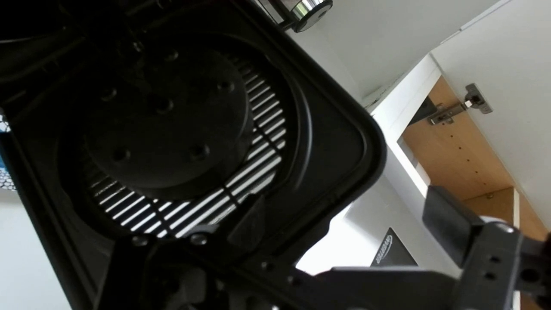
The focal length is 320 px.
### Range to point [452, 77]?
Roughly 58.4 centimetres.

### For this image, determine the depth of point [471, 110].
Looks like 58.9 centimetres.

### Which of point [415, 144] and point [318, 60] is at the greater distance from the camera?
Point [318, 60] is the farther one.

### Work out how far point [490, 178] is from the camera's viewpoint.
63.6 centimetres or so.

